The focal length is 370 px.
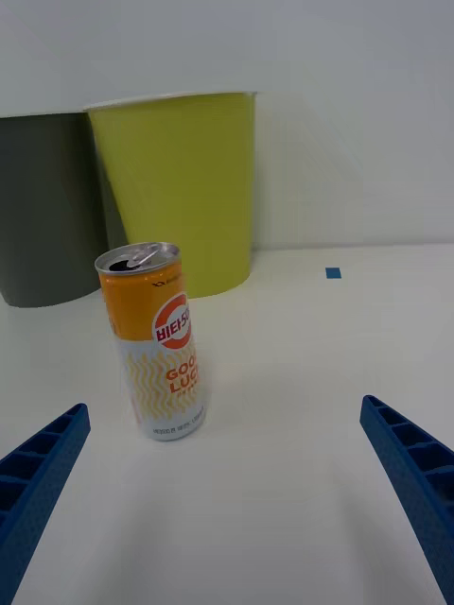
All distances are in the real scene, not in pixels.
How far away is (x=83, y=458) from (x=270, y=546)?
13.8 cm

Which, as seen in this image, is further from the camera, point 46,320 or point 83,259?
point 83,259

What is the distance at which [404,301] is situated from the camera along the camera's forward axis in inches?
16.35

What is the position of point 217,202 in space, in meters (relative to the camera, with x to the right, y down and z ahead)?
(-0.007, -0.117, 0.423)

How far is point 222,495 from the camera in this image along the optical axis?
0.22 meters

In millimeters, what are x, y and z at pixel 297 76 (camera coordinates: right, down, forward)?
(99, -306, 490)

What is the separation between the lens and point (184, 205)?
0.41 meters

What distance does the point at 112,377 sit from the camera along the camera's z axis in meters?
0.34

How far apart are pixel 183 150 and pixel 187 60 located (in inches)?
8.16

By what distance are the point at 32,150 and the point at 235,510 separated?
40.5 centimetres

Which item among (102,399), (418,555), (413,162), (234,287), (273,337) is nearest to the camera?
(418,555)

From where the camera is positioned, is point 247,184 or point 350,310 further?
point 247,184

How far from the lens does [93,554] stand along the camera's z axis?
7.73 inches

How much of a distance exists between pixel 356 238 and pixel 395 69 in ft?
0.75

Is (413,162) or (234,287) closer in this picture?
(234,287)

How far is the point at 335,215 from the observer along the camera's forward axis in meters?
0.57

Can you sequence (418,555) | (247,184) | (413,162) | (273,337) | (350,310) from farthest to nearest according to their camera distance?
(413,162) → (247,184) → (350,310) → (273,337) → (418,555)

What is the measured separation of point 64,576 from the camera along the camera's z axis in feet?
0.62

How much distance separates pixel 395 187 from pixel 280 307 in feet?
0.93

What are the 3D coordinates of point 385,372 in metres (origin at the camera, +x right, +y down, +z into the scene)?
(0.135, 0.056, 0.308)

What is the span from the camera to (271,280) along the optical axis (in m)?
0.50

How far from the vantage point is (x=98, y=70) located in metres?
0.52

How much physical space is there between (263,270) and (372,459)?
33.8cm
